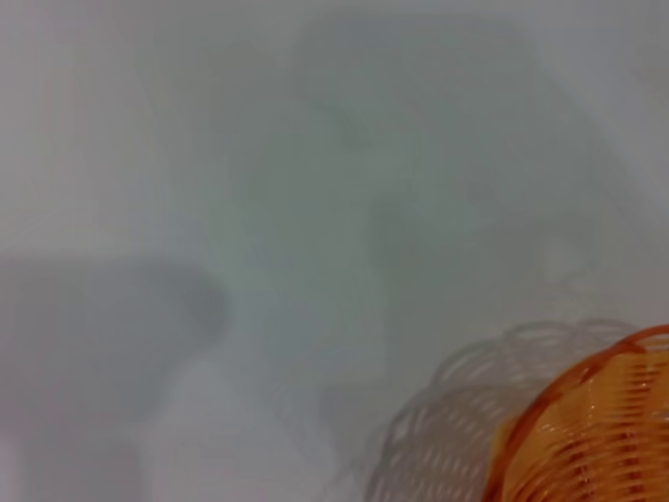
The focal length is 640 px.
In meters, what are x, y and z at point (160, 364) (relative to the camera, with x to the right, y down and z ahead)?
(-0.053, 0.035, 0.201)

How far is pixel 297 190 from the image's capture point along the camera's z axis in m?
0.23

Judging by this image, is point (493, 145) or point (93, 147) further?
point (493, 145)

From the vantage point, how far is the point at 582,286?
25.6 centimetres

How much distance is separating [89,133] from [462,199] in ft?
0.46

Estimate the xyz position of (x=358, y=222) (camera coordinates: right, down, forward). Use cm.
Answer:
(1.1, -1.2, 23.6)

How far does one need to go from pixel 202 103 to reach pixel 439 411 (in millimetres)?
139

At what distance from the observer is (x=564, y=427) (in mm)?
209

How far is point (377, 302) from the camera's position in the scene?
229 millimetres

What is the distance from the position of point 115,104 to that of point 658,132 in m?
0.23

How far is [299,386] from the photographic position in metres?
0.21

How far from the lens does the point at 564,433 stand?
0.21m

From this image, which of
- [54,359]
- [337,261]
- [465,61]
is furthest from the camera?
[465,61]

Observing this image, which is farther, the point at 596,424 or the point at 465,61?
the point at 465,61

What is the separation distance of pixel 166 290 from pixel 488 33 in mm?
178

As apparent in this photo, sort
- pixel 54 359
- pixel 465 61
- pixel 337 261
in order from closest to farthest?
1. pixel 54 359
2. pixel 337 261
3. pixel 465 61

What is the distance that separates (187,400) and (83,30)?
134mm

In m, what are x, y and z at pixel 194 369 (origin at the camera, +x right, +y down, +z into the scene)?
(-0.042, 0.037, 0.204)

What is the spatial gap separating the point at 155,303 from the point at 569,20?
226 millimetres

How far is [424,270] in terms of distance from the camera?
0.780ft

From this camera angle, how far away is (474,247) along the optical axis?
9.72 inches

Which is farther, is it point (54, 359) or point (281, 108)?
point (281, 108)

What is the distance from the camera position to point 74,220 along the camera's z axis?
207 mm
